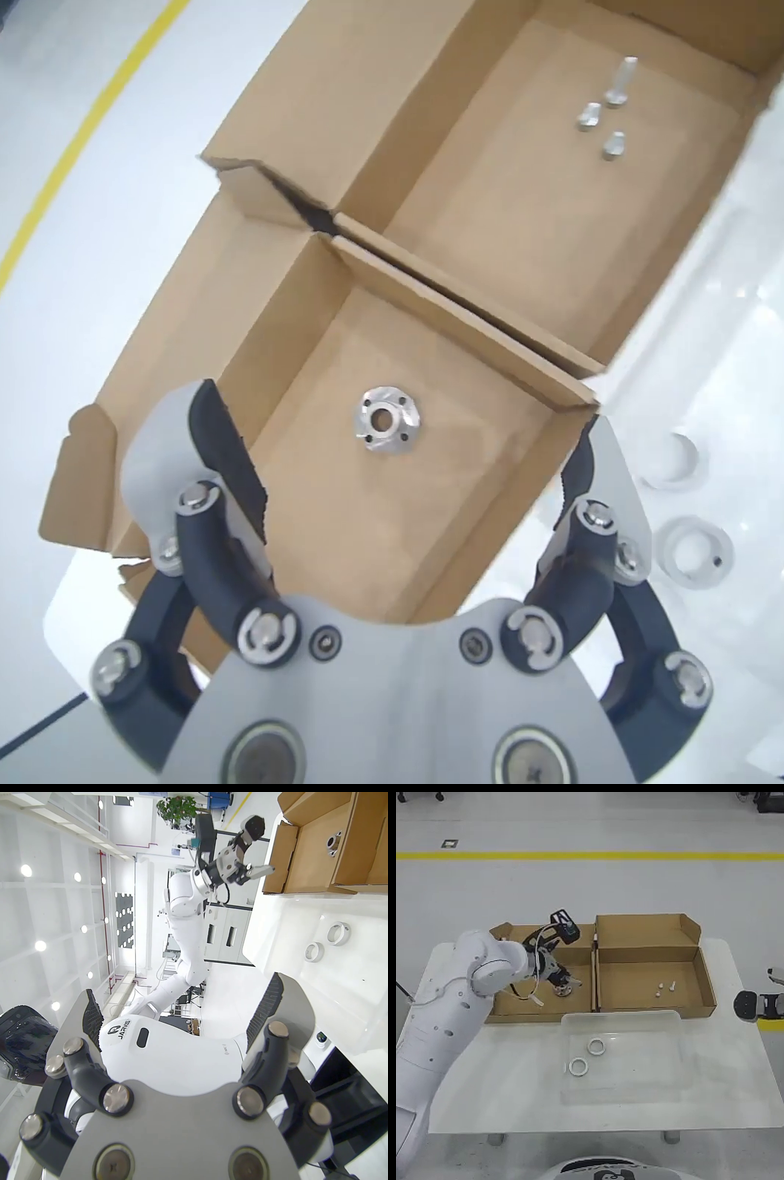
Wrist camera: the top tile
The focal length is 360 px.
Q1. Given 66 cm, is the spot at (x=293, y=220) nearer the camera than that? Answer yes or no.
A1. Yes.

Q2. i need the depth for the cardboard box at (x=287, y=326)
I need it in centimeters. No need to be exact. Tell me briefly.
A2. The camera sees the cardboard box at (x=287, y=326) at a depth of 29 cm.

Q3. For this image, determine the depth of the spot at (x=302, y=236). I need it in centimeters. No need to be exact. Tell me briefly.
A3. From the viewpoint of this photo, the spot at (x=302, y=236) is 26 cm away.

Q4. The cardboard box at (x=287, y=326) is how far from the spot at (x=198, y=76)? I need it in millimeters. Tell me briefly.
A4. The 3D distance between the spot at (x=198, y=76) and the cardboard box at (x=287, y=326) comes to 1583 mm.

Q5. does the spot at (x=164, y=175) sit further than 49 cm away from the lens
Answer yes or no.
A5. Yes.

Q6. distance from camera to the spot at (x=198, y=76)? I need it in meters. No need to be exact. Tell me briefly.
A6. The depth of the spot at (x=198, y=76) is 1.24 m.

